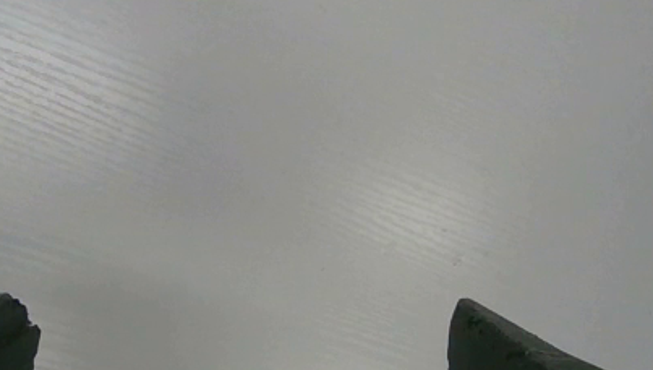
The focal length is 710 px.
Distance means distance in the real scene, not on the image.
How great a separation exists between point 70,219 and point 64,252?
0.01 m

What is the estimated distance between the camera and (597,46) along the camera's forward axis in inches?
16.05

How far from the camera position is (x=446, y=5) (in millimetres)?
357

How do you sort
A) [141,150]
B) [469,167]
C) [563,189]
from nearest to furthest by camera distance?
[141,150], [469,167], [563,189]

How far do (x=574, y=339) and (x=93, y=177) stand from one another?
0.940 feet

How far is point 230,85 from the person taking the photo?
0.997ft

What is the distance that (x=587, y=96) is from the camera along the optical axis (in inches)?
15.99

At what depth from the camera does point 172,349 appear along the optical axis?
296 millimetres

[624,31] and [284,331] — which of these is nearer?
[284,331]

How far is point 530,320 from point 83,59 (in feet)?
0.89

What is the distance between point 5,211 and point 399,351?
19.9 cm

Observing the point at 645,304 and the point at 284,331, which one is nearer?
the point at 284,331

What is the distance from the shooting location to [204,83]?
298 millimetres

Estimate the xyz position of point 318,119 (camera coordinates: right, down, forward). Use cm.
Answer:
(-0.5, -3.0, 32.5)

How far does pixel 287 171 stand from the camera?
1.047 ft

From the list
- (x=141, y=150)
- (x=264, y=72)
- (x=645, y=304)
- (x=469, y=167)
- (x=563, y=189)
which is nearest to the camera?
(x=141, y=150)

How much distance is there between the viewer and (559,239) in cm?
40.2

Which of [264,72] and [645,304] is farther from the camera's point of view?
[645,304]

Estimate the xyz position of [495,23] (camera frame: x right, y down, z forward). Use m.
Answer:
(0.084, -0.081, 0.372)

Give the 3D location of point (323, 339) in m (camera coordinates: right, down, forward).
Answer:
(-0.002, 0.074, 0.332)

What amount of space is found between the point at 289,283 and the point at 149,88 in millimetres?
107

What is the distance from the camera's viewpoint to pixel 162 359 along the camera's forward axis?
29.4cm

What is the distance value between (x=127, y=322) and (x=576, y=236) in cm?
25.5
